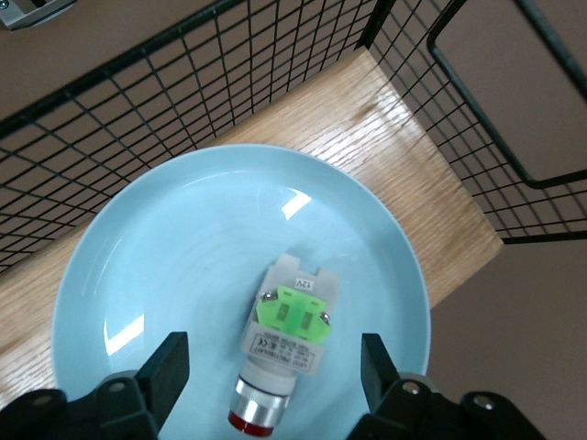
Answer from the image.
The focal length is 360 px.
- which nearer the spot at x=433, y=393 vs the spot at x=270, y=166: the spot at x=433, y=393
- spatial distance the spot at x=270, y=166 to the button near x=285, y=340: 8.9 centimeters
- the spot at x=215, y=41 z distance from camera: 37.2 centimeters
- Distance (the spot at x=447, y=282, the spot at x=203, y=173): 15.4 centimeters
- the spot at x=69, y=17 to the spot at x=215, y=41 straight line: 14.3 centimeters
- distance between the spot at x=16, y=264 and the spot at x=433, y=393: 20.5 centimeters
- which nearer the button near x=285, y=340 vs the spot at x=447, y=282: the button near x=285, y=340
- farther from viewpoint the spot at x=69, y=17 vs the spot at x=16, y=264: the spot at x=69, y=17
